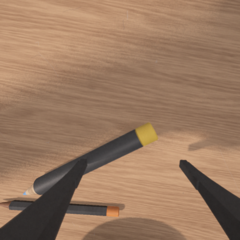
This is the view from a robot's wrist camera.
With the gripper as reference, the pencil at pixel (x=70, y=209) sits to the left.
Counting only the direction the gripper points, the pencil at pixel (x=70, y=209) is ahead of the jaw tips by 1.2 cm.
